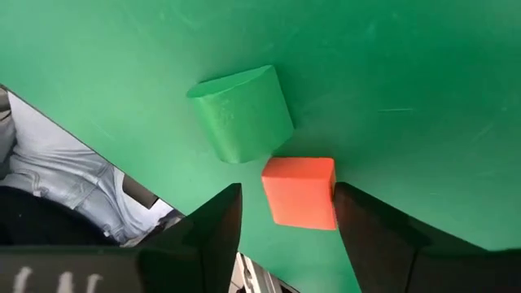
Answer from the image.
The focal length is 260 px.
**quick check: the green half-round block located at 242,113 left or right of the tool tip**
I'm going with left.

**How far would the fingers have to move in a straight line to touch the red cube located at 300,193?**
About 6 millimeters straight-line.

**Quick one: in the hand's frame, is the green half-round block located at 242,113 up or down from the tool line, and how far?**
36 millimeters up.

